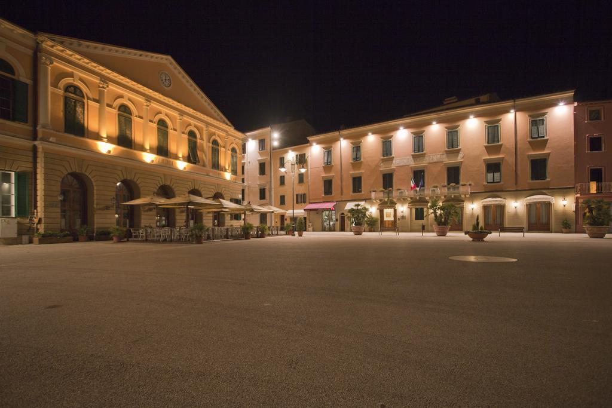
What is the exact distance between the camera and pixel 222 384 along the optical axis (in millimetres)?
2604

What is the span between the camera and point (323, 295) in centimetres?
557

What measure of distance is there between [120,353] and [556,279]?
7.87 m

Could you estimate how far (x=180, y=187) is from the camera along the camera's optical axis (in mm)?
30359

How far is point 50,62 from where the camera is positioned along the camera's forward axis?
2053 centimetres

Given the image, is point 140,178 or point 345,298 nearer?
point 345,298

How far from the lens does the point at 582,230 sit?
29.1 meters

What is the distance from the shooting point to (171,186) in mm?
29406

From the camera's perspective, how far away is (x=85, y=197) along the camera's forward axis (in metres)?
22.9

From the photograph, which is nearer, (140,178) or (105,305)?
(105,305)

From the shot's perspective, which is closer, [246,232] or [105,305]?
[105,305]

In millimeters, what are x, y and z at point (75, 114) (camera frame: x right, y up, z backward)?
(-15213, 5880, -22250)

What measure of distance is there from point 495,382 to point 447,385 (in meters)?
0.38

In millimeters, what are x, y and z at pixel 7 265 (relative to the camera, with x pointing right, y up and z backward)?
(-8596, -1773, -9703)

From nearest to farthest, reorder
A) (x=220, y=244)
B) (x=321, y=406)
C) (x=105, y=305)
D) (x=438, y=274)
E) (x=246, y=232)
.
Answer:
(x=321, y=406), (x=105, y=305), (x=438, y=274), (x=220, y=244), (x=246, y=232)

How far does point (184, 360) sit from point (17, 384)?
1.23m

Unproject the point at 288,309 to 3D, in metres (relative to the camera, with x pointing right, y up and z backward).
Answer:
(-0.25, -1.48, -4.72)

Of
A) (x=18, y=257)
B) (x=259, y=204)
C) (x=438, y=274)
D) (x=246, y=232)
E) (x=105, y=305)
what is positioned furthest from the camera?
(x=259, y=204)

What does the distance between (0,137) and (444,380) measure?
77.7ft

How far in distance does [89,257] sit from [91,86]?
17.0 m

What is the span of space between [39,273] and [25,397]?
715cm

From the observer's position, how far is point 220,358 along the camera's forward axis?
3.08m

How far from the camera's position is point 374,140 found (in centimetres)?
3869
